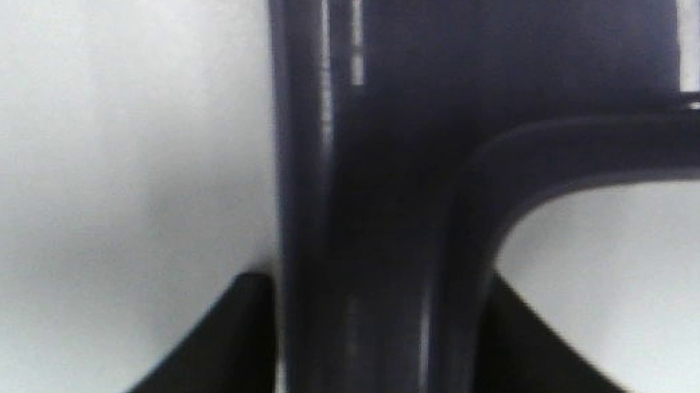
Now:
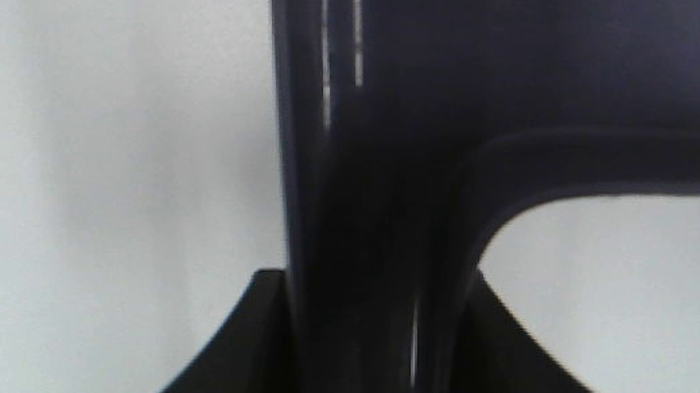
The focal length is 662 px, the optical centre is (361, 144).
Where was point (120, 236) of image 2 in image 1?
out of view
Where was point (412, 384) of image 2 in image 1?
moved
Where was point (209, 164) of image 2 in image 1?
[116, 218]
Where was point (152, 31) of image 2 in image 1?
[15, 30]
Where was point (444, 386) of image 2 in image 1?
on the gripper
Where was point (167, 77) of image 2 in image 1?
[44, 97]
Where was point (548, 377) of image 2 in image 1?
on the gripper
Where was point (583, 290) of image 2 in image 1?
[635, 368]
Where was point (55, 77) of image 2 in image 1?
out of view
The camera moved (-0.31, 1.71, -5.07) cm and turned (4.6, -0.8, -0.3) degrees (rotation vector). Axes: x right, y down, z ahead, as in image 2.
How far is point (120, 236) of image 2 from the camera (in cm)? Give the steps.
Same point in image 1: out of view, so can't triangulate
Estimated depth ≈ 17.1 cm
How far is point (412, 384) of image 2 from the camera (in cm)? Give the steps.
Same point in image 1: it moved, so can't triangulate
Estimated depth ≈ 12.4 cm
